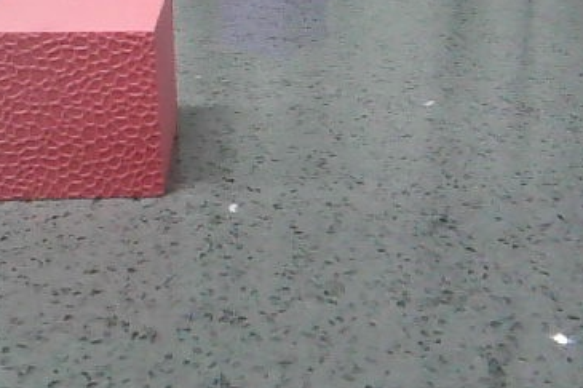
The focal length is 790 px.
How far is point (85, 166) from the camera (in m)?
0.261
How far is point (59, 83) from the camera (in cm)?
24.9
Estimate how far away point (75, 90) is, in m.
0.250
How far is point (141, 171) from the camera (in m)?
0.263
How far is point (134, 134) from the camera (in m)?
0.258
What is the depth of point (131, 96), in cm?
25.3
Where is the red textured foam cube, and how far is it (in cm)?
(74, 83), 25.0 cm
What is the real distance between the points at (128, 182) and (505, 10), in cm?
53.9
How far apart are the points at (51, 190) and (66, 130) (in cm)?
2.3
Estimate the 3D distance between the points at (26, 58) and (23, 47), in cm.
0.4
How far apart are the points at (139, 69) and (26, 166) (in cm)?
5.1
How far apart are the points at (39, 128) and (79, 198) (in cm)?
2.8
